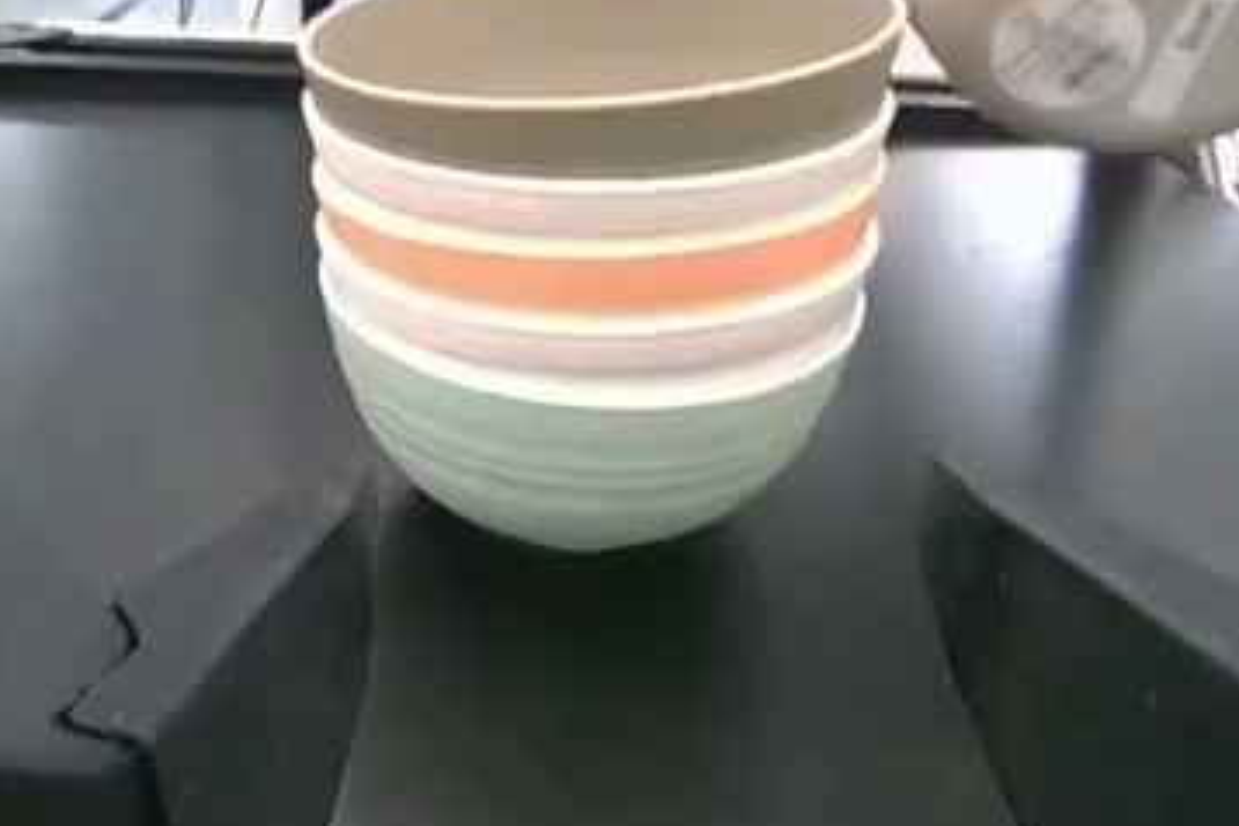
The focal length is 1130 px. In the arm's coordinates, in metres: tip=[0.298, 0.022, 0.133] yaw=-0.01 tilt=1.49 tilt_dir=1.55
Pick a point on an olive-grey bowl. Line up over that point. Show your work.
Olive-grey bowl: pixel (598, 32)
Going straight down, the gripper lands: below the image
Offset right in the image ≈ 0.003 m
Offset up in the image ≈ 0.259 m
Image right, in the arm's axes = (cos(yaw), sin(yaw)) = (cos(-0.01), sin(-0.01)) = (1.000, -0.010)
Image up, in the arm's axes = (-sin(yaw), cos(yaw)) = (0.010, 1.000)
Move = offset right × image right + offset up × image up = 0.003 × (1.000, -0.010) + 0.259 × (0.010, 1.000) = (0.006, 0.259) m
Target = tip + move = (0.298, 0.022) + (0.006, 0.259) = (0.304, 0.281) m
Distance to move = √(0.006² + 0.259²) = 0.259 m
Lined up before the move (within 0.02 m)? 0.259 ≥ 0.02, so no
